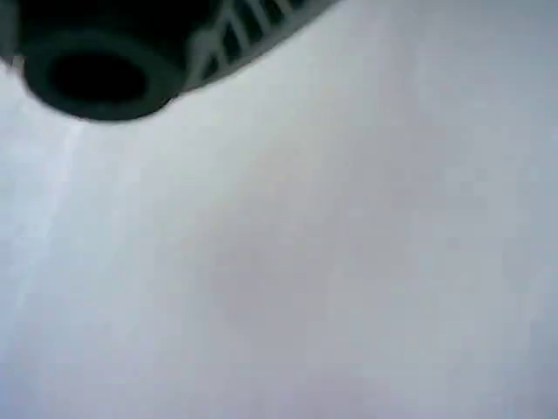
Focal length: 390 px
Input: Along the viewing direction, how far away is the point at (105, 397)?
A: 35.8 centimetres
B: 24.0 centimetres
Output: B: 24.0 centimetres
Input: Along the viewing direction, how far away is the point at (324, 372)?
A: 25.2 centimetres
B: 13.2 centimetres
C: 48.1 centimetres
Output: A: 25.2 centimetres
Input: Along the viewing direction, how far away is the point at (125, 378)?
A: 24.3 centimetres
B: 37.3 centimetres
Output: A: 24.3 centimetres
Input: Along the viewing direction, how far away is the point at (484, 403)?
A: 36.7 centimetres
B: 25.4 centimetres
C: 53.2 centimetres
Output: B: 25.4 centimetres
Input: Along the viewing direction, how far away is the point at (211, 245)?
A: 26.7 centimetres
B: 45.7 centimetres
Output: A: 26.7 centimetres
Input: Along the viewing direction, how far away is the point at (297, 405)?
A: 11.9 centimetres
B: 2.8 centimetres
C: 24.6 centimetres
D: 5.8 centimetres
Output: C: 24.6 centimetres
